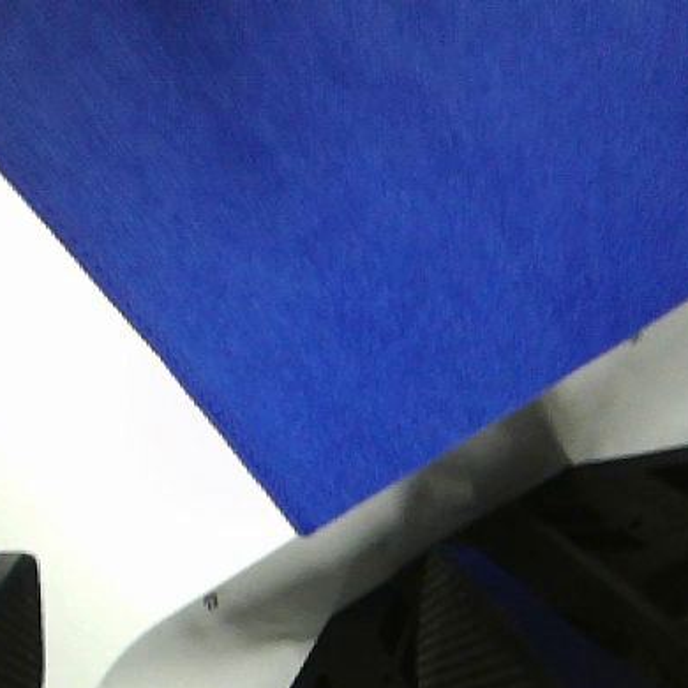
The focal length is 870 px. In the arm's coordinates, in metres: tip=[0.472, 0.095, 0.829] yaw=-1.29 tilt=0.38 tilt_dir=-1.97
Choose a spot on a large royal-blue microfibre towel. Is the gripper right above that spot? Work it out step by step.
Large royal-blue microfibre towel: at (371, 219)
Where the gripper would land: (97, 287)
Offset right in the image ≈ 0.067 m
Offset up in the image ≈ 0.010 m
Image right, in the arm's axes = (cos(yaw), sin(yaw)) = (cos(-1.29), sin(-1.29)) = (0.277, -0.961)
Image up, in the arm's axes = (-sin(yaw), cos(yaw)) = (0.961, 0.277)
Move = offset right * image right + offset up * image up = 0.067 * (0.277, -0.961) + 0.010 * (0.961, 0.277) = (0.028, -0.062) m
Goal = tip + move = (0.472, 0.095) + (0.028, -0.062) = (0.500, 0.033) m
Distance to move = sqrt(0.028^2 + (-0.062)^2) = 0.068 m
Lined up (within 0.02 m)? 0.068 >= 0.02, so no
